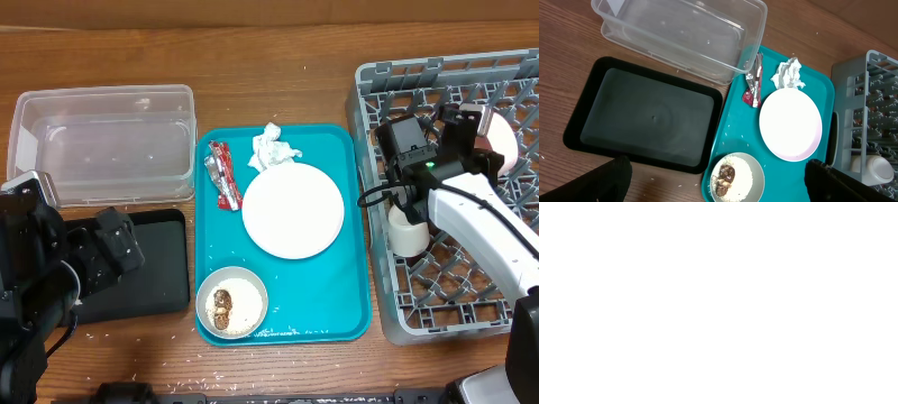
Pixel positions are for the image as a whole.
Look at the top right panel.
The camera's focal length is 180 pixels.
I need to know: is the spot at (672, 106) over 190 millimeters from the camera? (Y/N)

Y.

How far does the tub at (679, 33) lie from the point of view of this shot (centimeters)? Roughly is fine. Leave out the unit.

45

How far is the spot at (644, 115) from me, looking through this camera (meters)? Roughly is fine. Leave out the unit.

0.39

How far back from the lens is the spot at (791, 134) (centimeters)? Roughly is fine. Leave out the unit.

48

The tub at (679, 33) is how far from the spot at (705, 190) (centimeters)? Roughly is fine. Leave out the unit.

37

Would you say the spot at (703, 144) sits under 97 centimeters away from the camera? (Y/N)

Y.

